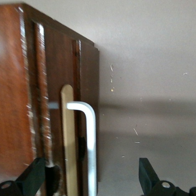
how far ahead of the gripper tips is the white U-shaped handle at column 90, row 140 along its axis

Approx. 2.9 centimeters.

